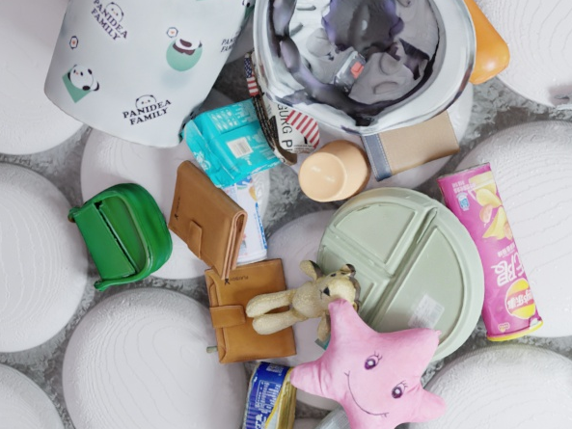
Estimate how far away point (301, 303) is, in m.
1.083
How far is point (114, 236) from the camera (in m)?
1.157
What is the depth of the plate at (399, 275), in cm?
110.1
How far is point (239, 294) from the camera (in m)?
1.160
